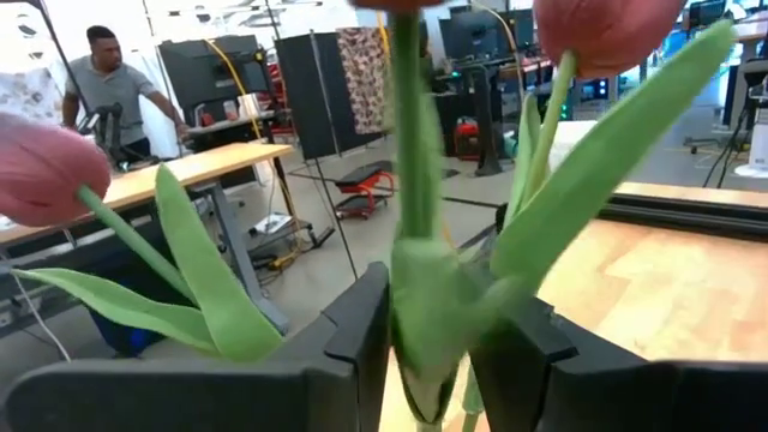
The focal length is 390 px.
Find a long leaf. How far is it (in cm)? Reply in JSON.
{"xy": [569, 199], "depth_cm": 8.8}
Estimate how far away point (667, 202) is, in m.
0.59
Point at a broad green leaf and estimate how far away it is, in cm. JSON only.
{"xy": [246, 336], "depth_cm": 12.0}
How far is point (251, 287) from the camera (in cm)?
213.9
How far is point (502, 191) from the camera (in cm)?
320.3
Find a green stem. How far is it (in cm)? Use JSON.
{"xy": [567, 67], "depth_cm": 11.5}
